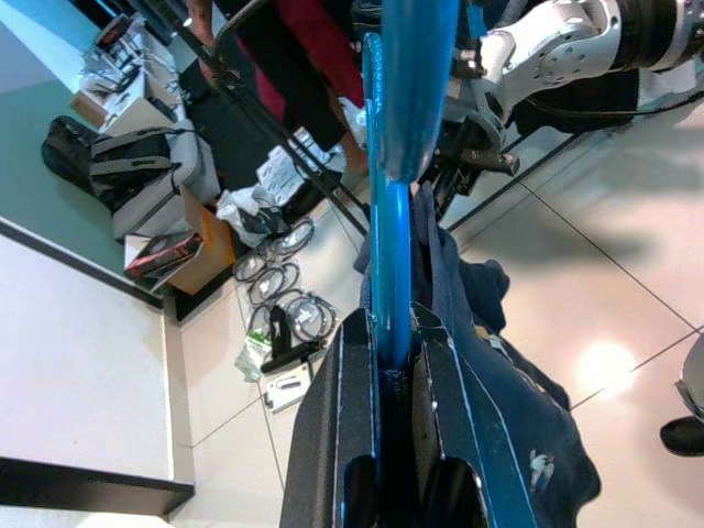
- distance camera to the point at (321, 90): 1003 mm.
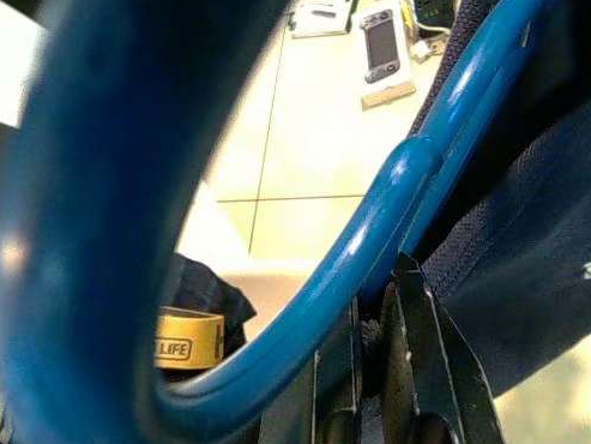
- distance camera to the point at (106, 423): 75 mm.
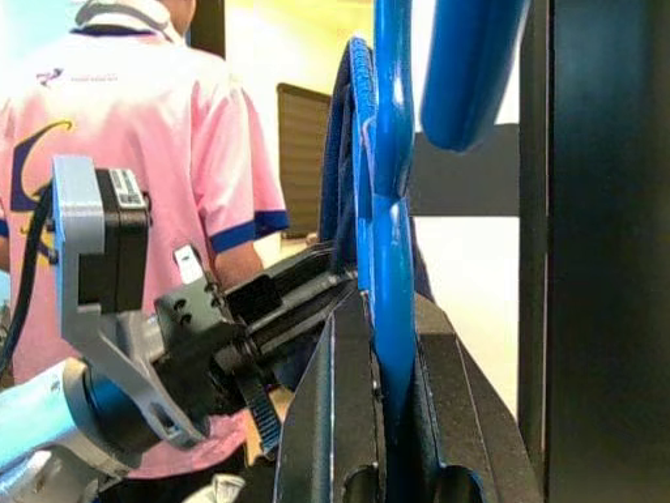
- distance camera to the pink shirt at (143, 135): 851 mm.
